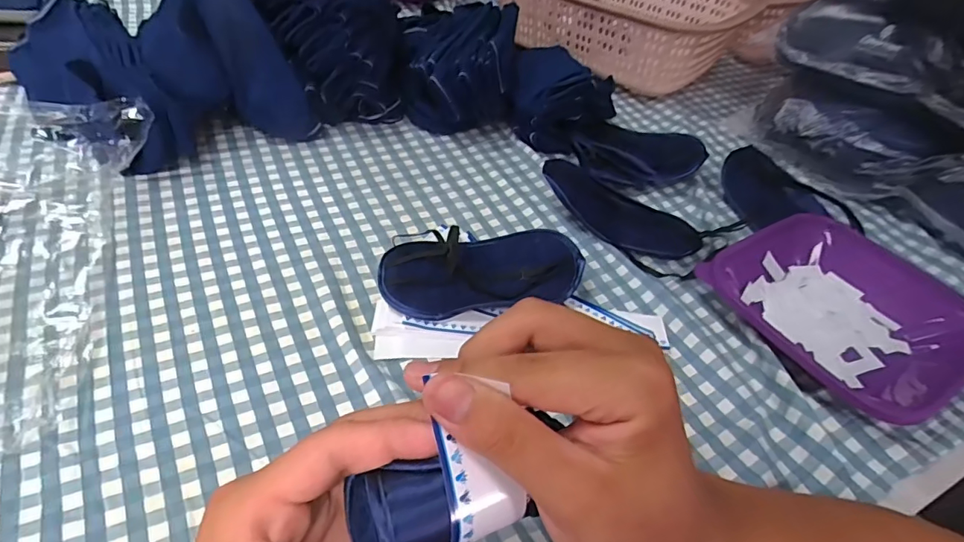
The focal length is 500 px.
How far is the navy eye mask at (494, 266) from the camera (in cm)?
43.4
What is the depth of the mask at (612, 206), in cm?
49.1
